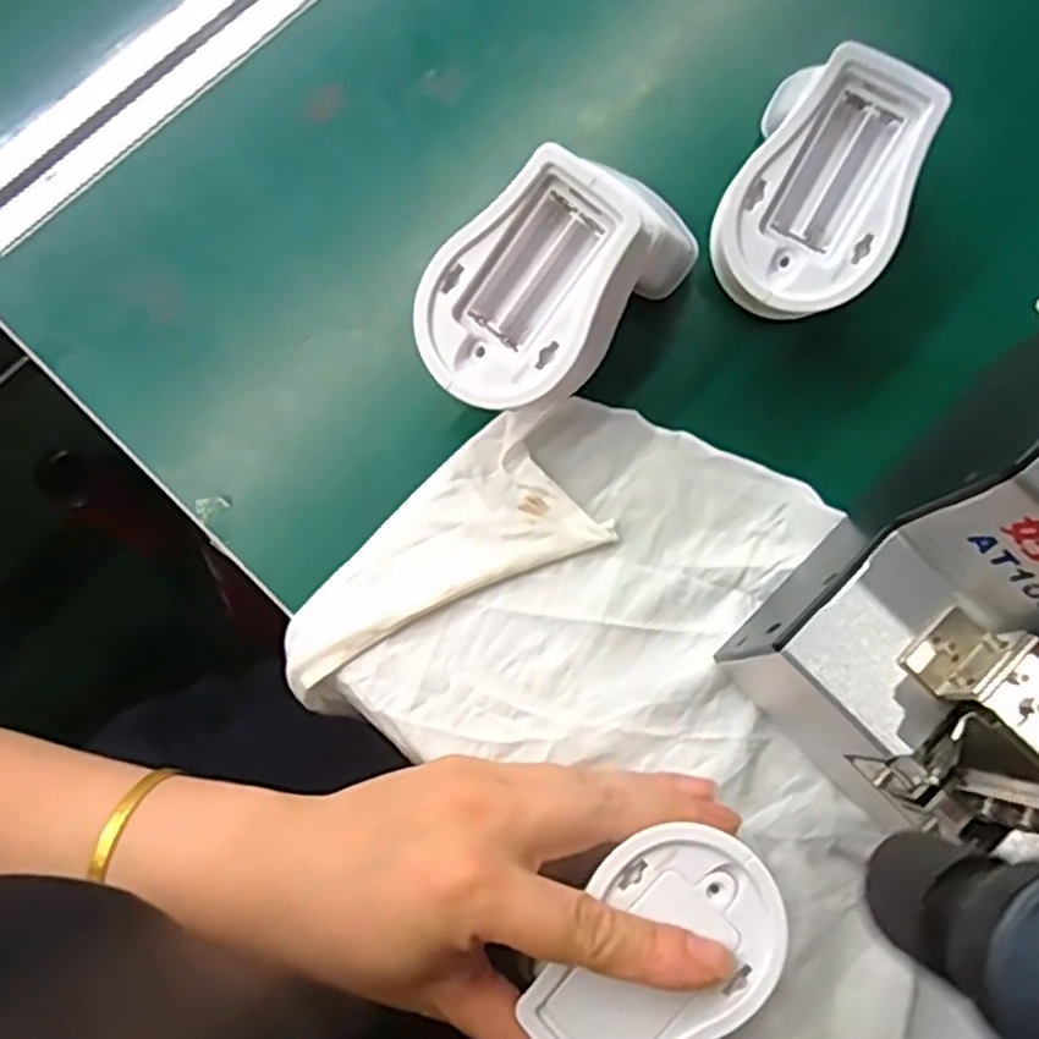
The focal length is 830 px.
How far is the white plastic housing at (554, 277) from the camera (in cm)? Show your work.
Edge pixels: (641, 183), (442, 388)
True size: about 10.9 cm
Size in the image = sqrt((641 - 442)^2 + (388 - 183)^2) = 286 px
Depth = focal length * true size / size in the image = 830 * 10.9 / 286 = 31.6 cm
